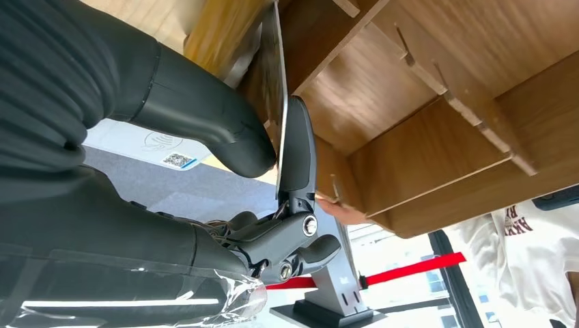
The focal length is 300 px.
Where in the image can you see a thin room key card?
(276, 89)

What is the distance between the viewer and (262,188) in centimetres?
229.9

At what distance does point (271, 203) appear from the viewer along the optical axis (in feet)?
8.406

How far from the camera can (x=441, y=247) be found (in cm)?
281.9

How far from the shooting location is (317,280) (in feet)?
3.905

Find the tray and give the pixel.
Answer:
(423, 102)

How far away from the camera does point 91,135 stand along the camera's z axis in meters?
0.238

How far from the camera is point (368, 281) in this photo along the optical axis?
4.748 ft
